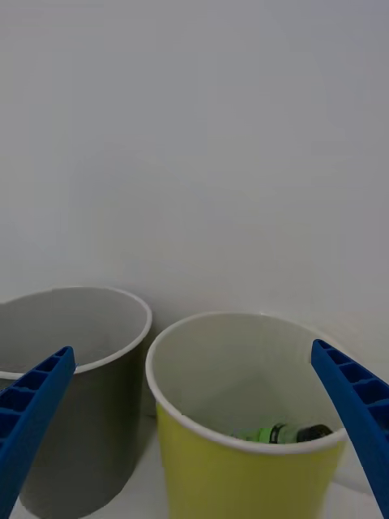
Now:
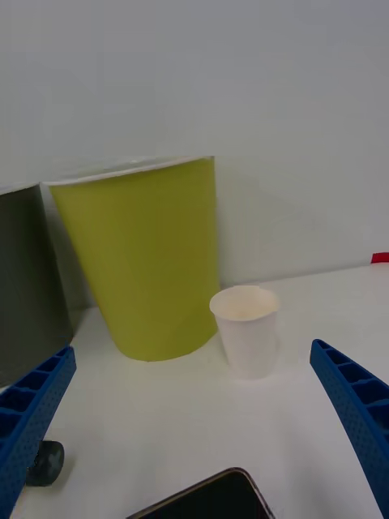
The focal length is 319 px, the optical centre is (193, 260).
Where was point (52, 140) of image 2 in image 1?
[176, 267]
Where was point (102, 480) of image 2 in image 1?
out of view
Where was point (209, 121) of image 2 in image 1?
[367, 308]
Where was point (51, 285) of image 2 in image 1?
[127, 431]
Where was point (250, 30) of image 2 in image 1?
out of view
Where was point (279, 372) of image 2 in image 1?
out of view
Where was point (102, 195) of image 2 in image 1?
[202, 447]
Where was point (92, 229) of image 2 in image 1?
[180, 456]
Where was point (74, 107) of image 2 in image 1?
[210, 244]
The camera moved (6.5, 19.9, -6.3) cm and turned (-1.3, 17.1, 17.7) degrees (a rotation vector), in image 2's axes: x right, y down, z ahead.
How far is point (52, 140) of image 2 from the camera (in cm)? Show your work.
Match in image 1: (176, 267)
Lens distortion: small
Without the rotation = (176, 267) rotated by (1.3, -17.1, -17.7) degrees = (80, 280)
Shift in y = 280 − 140 = 140 px
Pixels from centre = 280 − 260 = 20 px
Depth = (focal length × move down − pixels from centre × move ahead) / shift = (319 × 19.9 − 20 × (-6.3)) / 140 = (6348.1 − (-126)) / 140 = 6474.1 / 140 = 46.2 cm
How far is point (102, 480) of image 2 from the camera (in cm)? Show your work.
Match in image 1: out of view, so can't triangulate
Estimated depth ≈ 25.9 cm
